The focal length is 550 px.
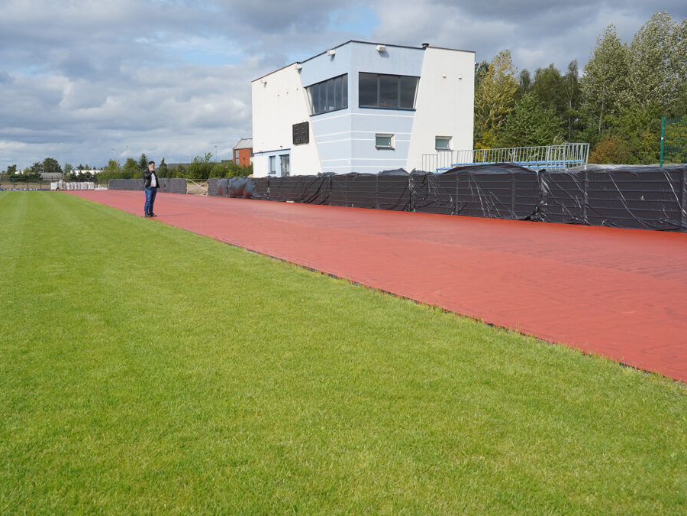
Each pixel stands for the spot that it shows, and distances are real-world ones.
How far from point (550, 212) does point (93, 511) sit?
57.4ft

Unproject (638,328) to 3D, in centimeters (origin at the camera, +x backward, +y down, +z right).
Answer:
(-558, 72, 301)

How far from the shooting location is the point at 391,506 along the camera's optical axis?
255 cm

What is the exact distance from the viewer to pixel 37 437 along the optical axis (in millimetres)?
3156

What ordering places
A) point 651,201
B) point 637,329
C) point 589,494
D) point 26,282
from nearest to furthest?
point 589,494 < point 637,329 < point 26,282 < point 651,201

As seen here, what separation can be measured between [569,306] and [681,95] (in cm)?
6598

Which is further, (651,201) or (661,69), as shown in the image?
(661,69)

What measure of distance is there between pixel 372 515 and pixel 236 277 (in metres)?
6.01

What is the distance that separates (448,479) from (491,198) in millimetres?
18072

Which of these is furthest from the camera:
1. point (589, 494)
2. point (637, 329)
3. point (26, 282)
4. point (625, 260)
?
point (625, 260)

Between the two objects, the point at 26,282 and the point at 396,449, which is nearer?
the point at 396,449

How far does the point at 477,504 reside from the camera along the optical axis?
8.42 ft

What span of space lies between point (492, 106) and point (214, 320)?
207 ft

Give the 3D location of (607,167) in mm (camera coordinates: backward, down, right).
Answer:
(-18092, -2983, 8733)

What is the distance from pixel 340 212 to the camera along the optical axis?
24064mm

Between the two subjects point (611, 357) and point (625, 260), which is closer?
point (611, 357)

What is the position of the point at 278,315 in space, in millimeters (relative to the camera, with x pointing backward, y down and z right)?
(-5938, 620, -707)

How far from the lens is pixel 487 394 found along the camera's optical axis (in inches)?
150

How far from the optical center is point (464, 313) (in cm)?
613

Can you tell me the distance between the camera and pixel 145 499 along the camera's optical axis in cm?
260

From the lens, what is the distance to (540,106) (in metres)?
68.6

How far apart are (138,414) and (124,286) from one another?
445cm

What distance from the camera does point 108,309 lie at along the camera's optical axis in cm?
624
